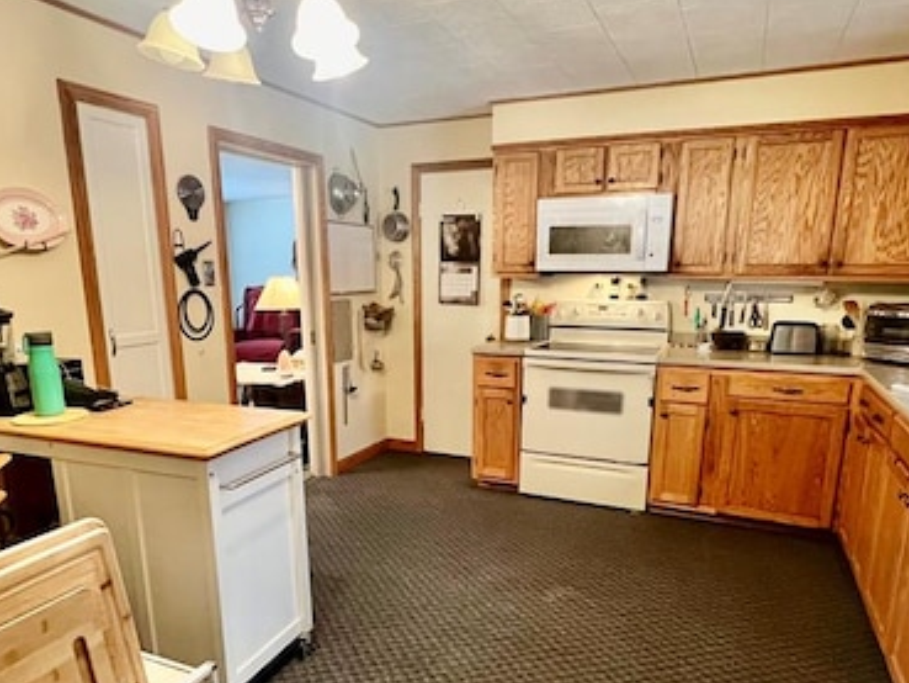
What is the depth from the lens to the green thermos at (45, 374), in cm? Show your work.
Edges: (40, 331), (51, 417)
True span parallel to the image plane: about 29.1 cm
Span in the image = sqrt((51 - 40)^2 + (417 - 331)^2) = 87 px
Focal length: about 620 px
Depth = focal length * true span / span in the image = 620 * 29.1 / 87 = 207.4 cm
